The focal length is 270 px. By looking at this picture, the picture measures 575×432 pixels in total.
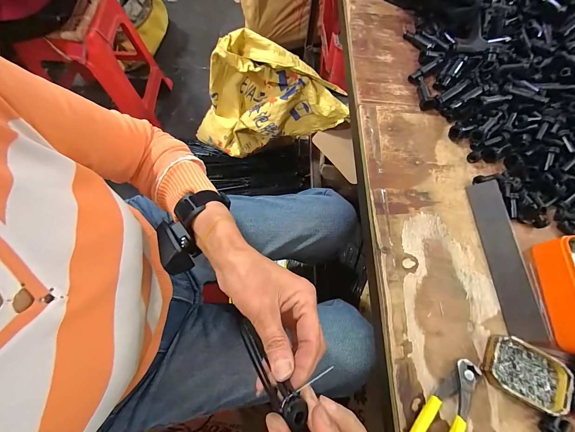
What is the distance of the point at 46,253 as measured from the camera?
0.656 feet

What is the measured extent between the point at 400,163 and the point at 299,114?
0.626 meters

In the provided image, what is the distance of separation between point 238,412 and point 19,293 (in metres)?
0.864

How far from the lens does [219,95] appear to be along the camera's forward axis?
1.026 meters

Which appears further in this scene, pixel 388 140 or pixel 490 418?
pixel 388 140

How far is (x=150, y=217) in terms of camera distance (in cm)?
49.1

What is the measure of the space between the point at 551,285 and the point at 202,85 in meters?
1.563

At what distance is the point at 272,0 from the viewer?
108.1 cm

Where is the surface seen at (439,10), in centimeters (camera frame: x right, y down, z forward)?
(30.5, -41.2, 54.2)

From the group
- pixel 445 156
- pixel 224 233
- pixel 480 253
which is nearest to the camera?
pixel 224 233

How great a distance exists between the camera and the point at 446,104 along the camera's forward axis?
46.4cm

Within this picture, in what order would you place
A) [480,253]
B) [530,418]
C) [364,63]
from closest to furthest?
[530,418] → [480,253] → [364,63]

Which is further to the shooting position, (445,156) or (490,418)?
(445,156)

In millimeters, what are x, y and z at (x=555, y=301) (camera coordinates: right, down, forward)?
(359, 115, 363)

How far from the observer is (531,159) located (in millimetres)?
436

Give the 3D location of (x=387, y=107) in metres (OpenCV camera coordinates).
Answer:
(0.175, -0.190, 0.476)

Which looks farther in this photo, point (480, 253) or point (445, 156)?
point (445, 156)

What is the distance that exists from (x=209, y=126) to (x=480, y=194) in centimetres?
101.0

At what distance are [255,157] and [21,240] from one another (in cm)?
102.4

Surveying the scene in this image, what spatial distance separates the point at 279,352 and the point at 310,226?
0.927 feet

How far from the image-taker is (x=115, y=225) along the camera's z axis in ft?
0.860

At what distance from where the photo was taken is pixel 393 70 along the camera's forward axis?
51.2 cm

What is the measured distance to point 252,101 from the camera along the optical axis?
1.036m
